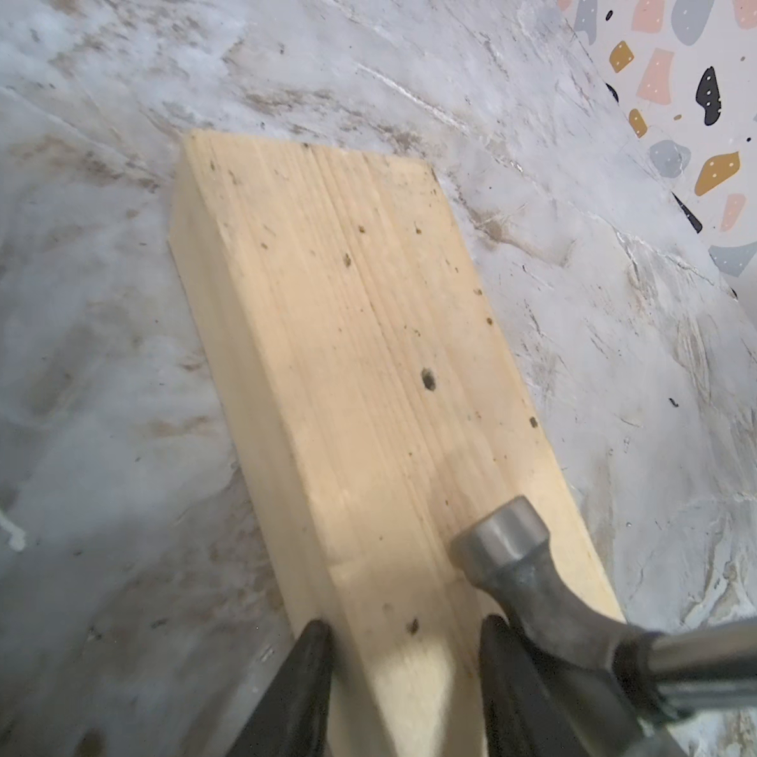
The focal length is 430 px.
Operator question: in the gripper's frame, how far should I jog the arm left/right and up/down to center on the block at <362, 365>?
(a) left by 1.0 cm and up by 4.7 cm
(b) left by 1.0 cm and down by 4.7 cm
a
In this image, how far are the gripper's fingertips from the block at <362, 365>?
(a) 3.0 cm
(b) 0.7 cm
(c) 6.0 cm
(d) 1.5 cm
c
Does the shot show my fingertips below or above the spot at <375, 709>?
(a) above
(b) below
a
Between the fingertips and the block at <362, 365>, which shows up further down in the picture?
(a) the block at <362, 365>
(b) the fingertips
b
